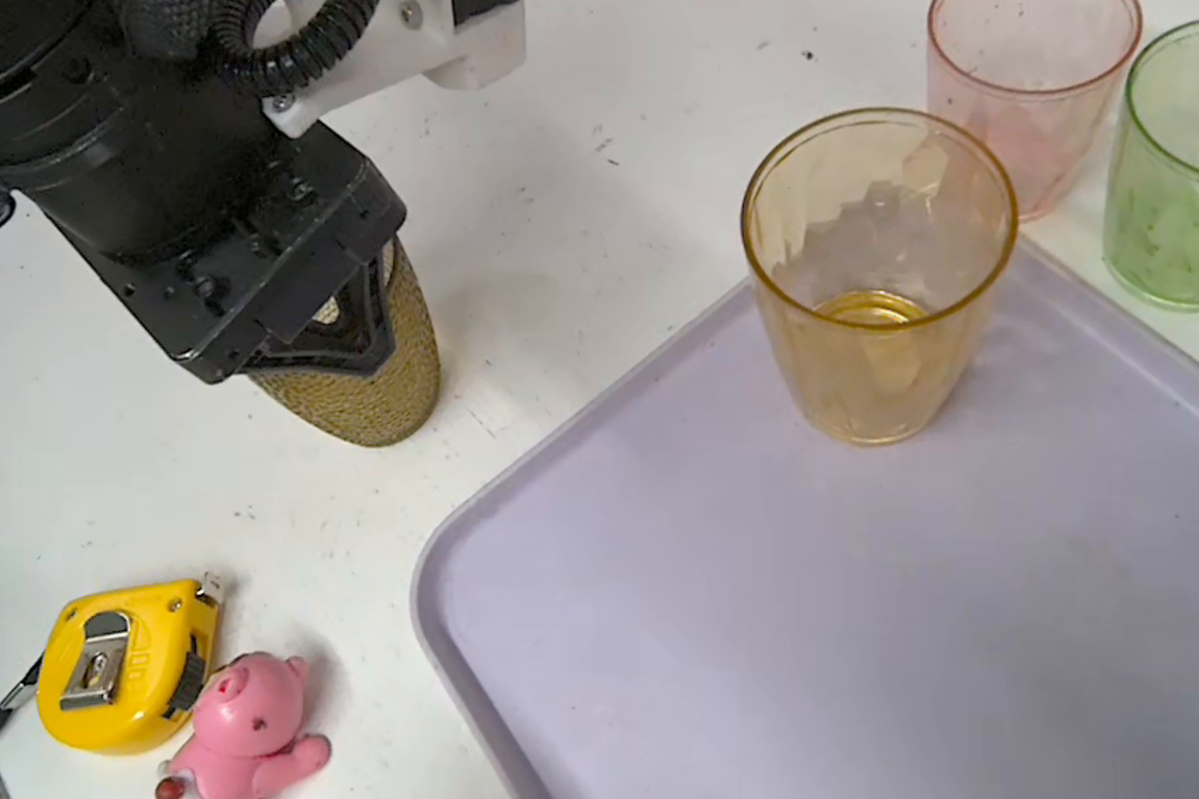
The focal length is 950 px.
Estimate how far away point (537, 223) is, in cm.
44.4
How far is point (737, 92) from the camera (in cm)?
46.4
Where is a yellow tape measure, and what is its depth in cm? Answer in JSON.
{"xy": [135, 643], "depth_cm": 34.2}
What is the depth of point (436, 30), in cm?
26.4
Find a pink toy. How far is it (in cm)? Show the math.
Location: (240, 760)
Opposite edges: (193, 714), (270, 795)
Size in pixels = √((270 − 193)² + (795 − 714)²) = 112 px
Actual size ≈ 3.6 cm
Depth = focal length × actual size / size in pixels = 950 × 3.6 / 112 = 30.5 cm
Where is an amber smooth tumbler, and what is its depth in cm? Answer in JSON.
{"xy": [860, 343], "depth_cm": 28.1}
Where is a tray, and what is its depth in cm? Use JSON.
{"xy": [860, 701], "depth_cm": 31.1}
